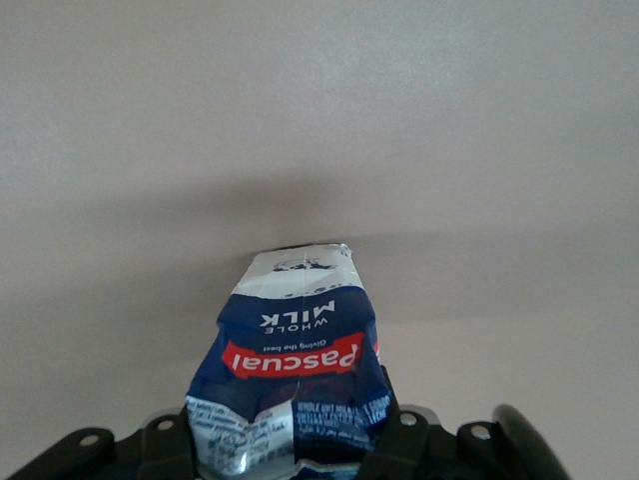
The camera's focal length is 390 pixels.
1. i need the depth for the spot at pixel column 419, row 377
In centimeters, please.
It's about 34.8 cm away.
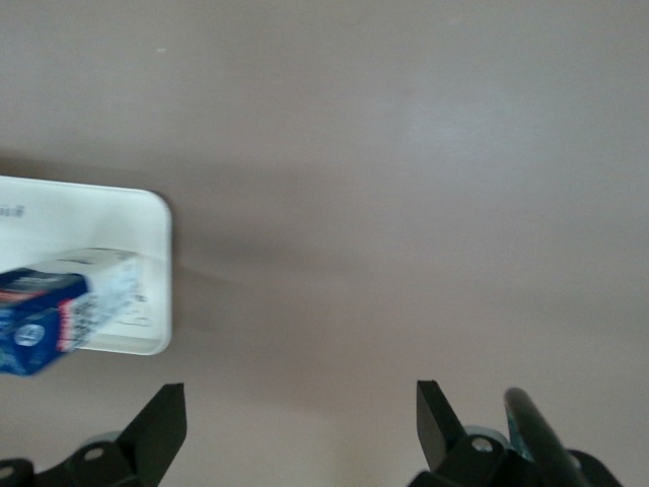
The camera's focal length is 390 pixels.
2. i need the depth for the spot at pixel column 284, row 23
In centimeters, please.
It's about 42.4 cm away.
